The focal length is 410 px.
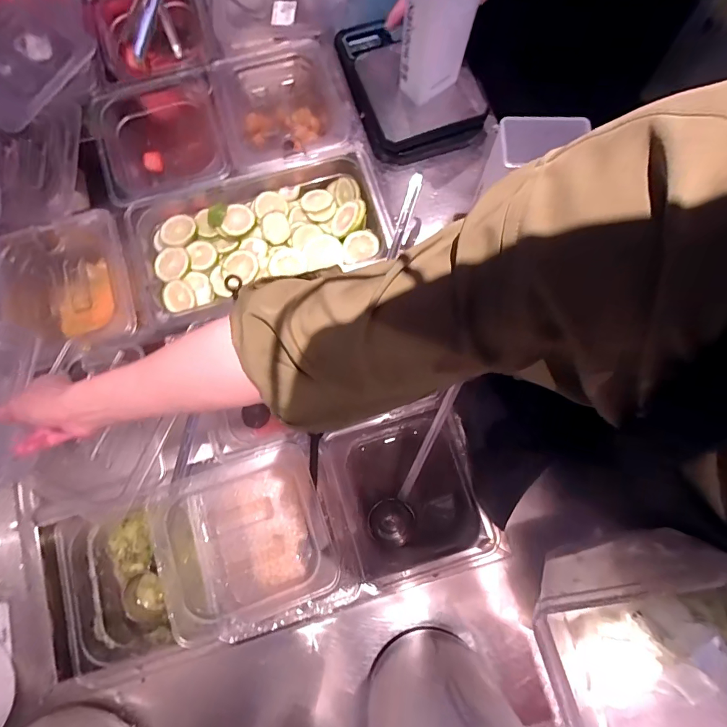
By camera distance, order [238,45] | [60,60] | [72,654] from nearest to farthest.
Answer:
[72,654] → [60,60] → [238,45]

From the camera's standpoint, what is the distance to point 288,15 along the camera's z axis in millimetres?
572

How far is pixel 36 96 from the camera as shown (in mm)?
528

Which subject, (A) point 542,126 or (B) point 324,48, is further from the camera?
(B) point 324,48

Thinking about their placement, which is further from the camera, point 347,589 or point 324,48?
point 324,48

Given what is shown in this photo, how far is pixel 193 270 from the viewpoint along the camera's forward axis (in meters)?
0.527

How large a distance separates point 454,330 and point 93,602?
1.644 feet

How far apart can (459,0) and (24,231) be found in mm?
558

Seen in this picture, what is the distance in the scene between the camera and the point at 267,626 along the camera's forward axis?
42.9cm

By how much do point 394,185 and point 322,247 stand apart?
0.132m

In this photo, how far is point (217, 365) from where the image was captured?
1.011ft

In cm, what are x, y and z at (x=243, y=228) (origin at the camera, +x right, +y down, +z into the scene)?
(-15.8, -17.7, 54.4)

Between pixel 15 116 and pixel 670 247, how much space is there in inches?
28.78

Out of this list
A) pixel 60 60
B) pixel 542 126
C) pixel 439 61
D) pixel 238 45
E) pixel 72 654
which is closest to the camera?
pixel 542 126

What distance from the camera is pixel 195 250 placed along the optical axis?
1.745ft

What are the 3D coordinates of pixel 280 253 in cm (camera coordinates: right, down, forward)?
(-10.6, -14.0, 52.9)

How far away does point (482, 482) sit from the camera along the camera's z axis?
17.77 inches

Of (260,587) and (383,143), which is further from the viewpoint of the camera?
(383,143)

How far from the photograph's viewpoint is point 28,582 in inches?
17.64

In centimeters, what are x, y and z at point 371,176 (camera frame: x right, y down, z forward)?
(1.1, -24.0, 53.3)

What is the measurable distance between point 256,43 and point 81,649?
0.777 metres

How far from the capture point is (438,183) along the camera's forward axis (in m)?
0.539

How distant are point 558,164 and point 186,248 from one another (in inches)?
18.58
